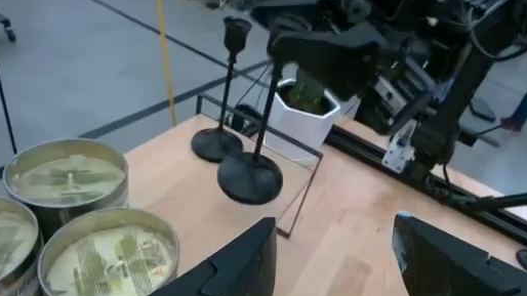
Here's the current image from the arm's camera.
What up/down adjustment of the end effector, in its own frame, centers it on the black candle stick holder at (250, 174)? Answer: Shift 6.6 centimetres down.
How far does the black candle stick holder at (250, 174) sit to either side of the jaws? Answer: Just about 6.4 centimetres to the left.
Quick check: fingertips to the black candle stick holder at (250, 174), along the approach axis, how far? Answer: Approximately 22.4 centimetres.
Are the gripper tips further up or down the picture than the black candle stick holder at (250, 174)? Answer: The gripper tips are further down in the picture.
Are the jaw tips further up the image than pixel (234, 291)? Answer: Yes.
